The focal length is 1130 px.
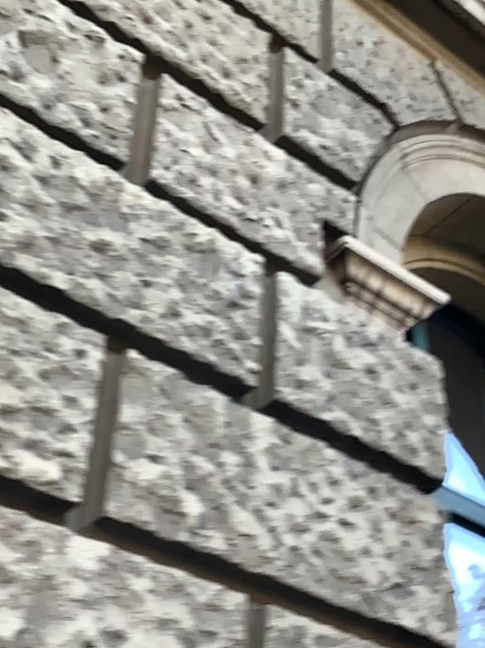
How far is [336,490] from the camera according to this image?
2869mm

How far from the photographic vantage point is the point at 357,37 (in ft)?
14.0

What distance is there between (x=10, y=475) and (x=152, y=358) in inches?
21.4

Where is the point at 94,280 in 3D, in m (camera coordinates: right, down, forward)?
(-0.34, -0.10, 2.68)

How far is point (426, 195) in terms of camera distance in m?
4.22

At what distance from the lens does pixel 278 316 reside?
10.1ft

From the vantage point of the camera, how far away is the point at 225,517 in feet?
8.42

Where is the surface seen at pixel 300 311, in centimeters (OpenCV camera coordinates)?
(16, -3, 315)

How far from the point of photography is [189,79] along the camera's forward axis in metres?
3.38

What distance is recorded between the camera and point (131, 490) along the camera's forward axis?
243cm

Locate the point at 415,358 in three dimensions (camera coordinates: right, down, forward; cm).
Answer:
(53, 11, 342)

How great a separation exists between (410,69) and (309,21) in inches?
21.2

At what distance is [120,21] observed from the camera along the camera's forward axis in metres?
3.30

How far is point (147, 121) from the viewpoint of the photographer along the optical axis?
3.13m
